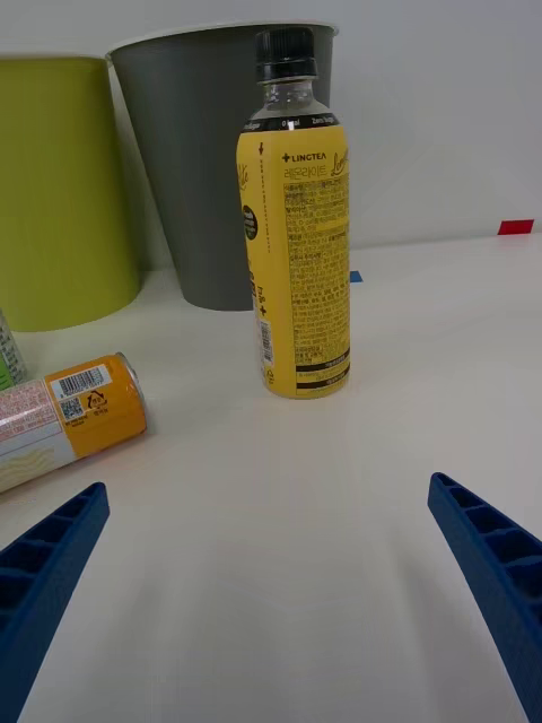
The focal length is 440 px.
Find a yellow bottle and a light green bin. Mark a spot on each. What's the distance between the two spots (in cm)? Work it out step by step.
Yellow bottle: at (296, 216), depth ≈ 23.5 cm
Light green bin: at (58, 193), depth ≈ 38.6 cm
Offset across the image ≈ 21.2 cm
Depth offset = 38.6 - 23.5 = 15.1 cm
Straight-line distance = √(offset across the image² + depth offset²) = √(21.2² + 15.1²) = 26.0 cm
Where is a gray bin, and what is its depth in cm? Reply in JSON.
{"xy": [198, 171], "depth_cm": 36.8}
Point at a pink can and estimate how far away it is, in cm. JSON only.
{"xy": [68, 412], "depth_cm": 23.9}
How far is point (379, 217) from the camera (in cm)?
57.0
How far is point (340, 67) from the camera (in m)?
0.479
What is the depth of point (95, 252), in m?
0.431
